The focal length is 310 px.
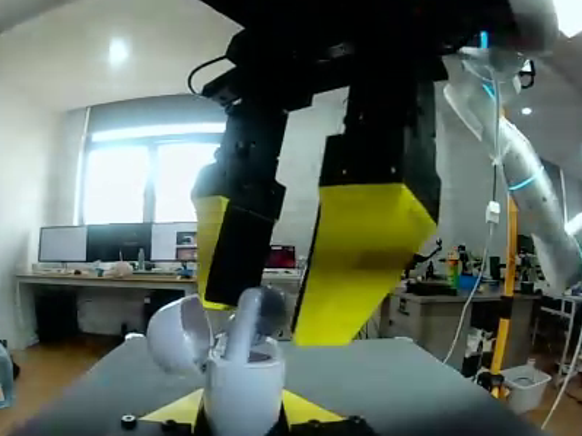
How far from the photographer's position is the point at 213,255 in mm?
94

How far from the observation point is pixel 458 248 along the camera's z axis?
2409 mm

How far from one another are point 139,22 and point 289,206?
2.09m

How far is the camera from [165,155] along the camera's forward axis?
292.6 cm

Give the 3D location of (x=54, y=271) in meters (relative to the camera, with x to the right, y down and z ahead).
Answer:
(-2.039, 0.387, 2.065)

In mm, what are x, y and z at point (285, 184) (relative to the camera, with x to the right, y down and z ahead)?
(-51, -320, 2927)

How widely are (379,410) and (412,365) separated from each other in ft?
0.66

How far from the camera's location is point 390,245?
0.06 meters

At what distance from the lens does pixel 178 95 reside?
293.7cm

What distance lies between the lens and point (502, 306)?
60.27 inches

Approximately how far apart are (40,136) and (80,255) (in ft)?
4.60

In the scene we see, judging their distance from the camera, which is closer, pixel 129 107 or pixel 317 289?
pixel 317 289

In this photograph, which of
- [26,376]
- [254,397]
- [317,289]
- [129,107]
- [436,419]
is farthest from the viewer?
[129,107]

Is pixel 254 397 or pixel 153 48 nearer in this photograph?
pixel 254 397

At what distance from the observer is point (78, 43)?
1726mm

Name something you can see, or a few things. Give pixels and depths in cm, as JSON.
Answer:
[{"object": "white earbud case", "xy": [244, 390], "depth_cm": 8.1}]

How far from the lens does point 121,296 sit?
2.56 metres

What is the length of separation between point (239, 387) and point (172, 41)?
2641 millimetres
